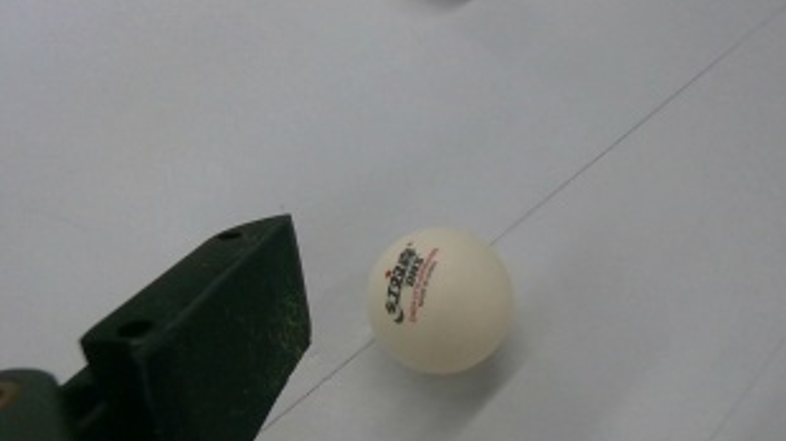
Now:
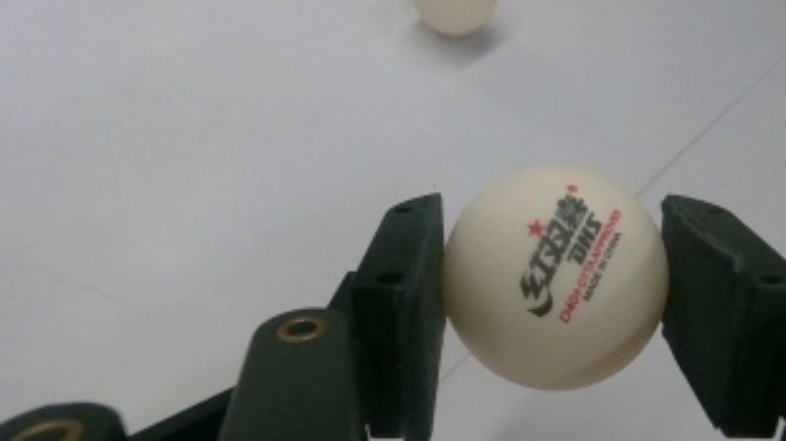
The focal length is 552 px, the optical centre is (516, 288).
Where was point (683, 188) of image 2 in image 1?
[667, 135]
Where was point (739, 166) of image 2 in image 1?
[727, 115]
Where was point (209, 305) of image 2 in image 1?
[175, 237]
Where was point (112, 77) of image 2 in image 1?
[90, 14]
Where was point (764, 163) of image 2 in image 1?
[754, 113]
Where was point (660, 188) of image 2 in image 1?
[641, 135]
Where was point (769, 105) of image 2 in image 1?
[764, 55]
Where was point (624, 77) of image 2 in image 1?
[614, 24]
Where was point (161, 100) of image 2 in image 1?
[138, 38]
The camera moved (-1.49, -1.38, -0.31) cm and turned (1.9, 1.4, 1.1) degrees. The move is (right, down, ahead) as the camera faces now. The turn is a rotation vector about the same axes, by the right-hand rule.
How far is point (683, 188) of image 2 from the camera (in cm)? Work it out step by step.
Same point in image 1: (667, 135)
Lens distortion: small
With the camera's turn undone = (667, 135) rotated by (-1.9, -1.4, -1.1) degrees = (649, 153)
Shift in y = 153 − 188 = -35 px
Pixels from centre = 153 − 288 = -135 px
Depth = (focal length × move down − pixels from centre × move ahead) ÷ shift = (552 × (-1.38) − (-135) × (-0.31)) ÷ (-35) = (-761.76 − 41.85) ÷ (-35) = -803.61 ÷ (-35) = 23.0 cm
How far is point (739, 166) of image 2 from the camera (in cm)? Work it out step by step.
Same point in image 1: (727, 115)
Lens distortion: small
With the camera's turn undone = (727, 115) rotated by (-1.9, -1.4, -1.1) degrees = (707, 133)
Shift in y = 133 − 166 = -33 px
Pixels from centre = 133 − 288 = -155 px
Depth = (focal length × move down − pixels from centre × move ahead) ÷ shift = (552 × (-1.38) − (-155) × (-0.31)) ÷ (-33) = (-761.76 − 48.05) ÷ (-33) = -809.81 ÷ (-33) = 24.5 cm
